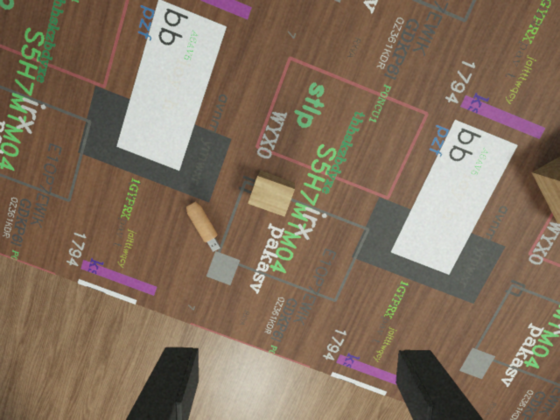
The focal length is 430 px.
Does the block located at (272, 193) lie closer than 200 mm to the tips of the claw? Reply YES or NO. NO
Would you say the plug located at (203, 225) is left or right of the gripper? left
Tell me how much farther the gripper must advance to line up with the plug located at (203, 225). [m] 0.274
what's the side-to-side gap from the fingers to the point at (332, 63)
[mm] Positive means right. 45
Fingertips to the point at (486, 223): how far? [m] 0.335
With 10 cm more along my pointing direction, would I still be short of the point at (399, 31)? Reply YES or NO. YES
